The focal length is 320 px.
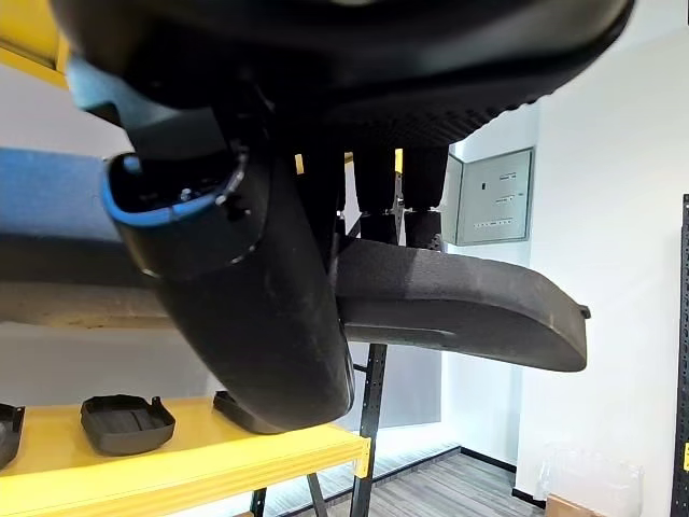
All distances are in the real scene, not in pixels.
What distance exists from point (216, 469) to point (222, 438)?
0.355 feet

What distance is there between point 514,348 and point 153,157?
0.124m

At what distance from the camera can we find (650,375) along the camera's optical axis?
3.909 feet

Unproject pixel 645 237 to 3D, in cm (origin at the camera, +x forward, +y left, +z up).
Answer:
(129.0, -120.1, 12.6)

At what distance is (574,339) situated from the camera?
12.2 cm

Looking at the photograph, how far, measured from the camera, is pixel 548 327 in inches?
4.49

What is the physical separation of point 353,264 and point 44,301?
0.088 meters

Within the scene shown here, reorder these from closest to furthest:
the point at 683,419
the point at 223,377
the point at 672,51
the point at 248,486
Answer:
the point at 223,377 → the point at 248,486 → the point at 683,419 → the point at 672,51

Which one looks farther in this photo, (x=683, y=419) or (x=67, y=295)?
(x=683, y=419)

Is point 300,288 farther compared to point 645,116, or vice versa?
point 645,116

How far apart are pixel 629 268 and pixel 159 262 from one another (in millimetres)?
1716

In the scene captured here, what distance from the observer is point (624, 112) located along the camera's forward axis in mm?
1432

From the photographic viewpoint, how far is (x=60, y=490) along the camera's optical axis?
38.3 cm

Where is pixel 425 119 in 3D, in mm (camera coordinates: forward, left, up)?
(67, -17, 31)

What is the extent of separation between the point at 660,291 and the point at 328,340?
1.651 meters

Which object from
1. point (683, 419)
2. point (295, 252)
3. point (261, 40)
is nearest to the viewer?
point (261, 40)

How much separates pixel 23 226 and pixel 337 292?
0.266 ft

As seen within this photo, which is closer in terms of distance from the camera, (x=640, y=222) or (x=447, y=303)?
(x=447, y=303)

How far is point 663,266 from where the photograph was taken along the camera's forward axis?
1.229 m

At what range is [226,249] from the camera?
0.199 ft

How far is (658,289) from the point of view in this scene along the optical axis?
1226 millimetres

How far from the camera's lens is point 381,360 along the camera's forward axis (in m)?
0.760

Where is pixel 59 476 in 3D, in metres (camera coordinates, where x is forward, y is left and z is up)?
(0.412, 0.366, -0.267)
